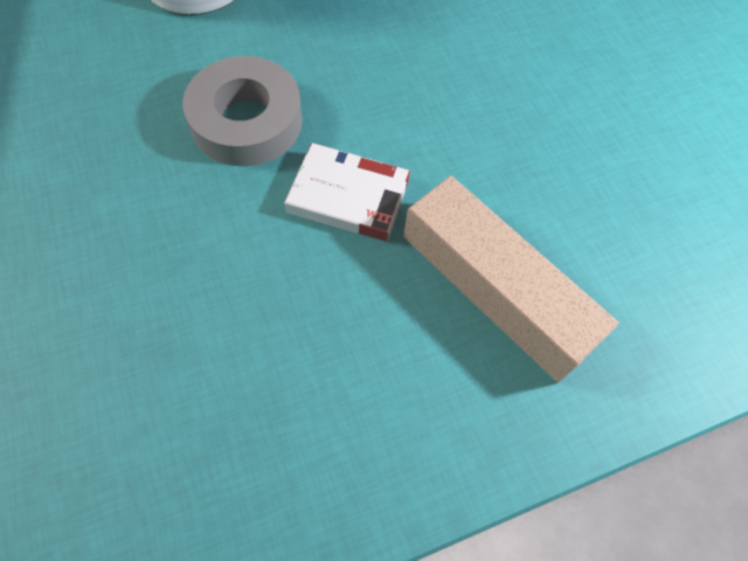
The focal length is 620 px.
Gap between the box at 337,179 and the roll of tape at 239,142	0.5 inches
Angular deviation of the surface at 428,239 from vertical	0°
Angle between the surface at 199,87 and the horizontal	0°
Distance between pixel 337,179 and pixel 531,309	5.1 inches
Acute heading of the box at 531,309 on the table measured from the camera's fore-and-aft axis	47°
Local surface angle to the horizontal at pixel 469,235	0°
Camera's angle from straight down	26°
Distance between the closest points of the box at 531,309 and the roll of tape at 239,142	3.5 inches
